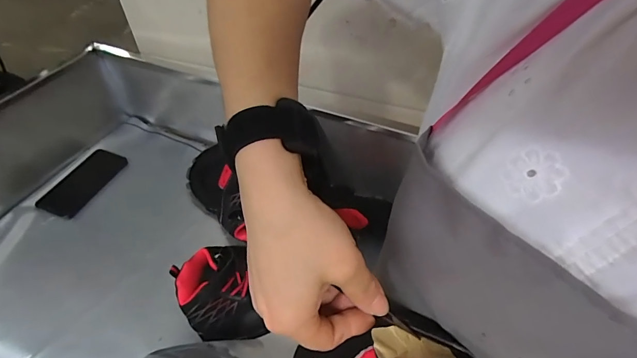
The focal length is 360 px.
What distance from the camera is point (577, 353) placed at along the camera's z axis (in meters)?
0.14

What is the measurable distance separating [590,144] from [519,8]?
0.242 ft

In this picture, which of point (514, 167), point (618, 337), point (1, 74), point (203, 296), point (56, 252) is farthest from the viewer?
point (1, 74)

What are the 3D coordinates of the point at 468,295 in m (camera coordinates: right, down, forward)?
(0.075, 0.058, 0.183)

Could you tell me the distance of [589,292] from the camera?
0.14m

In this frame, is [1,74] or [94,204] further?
[1,74]

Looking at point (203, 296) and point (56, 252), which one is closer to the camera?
point (203, 296)

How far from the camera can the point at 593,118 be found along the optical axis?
0.16 meters

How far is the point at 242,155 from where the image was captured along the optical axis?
201 mm

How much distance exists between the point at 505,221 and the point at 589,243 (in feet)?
0.11

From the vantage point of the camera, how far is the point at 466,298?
7.27 inches

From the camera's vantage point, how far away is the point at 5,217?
25.67 inches

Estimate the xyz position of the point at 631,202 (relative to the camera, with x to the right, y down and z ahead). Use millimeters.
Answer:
(127, 10, 149)

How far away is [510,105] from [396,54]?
1.197ft

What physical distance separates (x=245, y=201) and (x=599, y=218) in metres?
0.16

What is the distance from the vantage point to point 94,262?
601mm

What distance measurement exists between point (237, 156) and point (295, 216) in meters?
0.05

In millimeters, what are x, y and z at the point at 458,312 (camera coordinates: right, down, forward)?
(74, 70, 193)

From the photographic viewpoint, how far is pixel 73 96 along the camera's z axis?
774 millimetres

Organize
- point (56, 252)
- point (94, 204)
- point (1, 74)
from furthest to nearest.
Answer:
point (1, 74) > point (94, 204) > point (56, 252)

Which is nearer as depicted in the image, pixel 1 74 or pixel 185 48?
pixel 185 48

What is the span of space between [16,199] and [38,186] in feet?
0.14

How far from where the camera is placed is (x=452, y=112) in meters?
0.22
